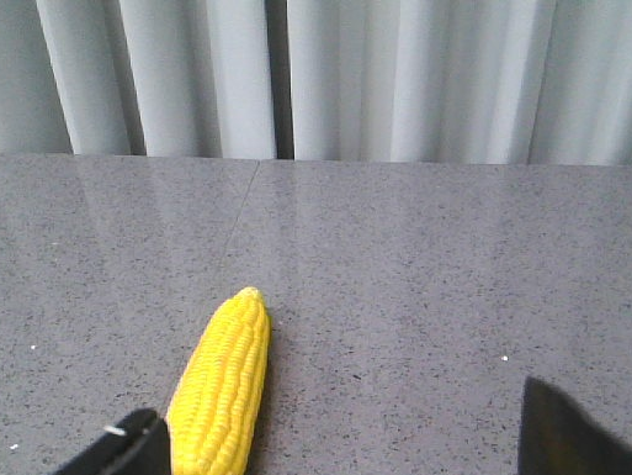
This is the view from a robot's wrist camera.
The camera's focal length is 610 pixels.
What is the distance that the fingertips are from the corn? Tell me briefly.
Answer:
My estimate: 21.9 cm.
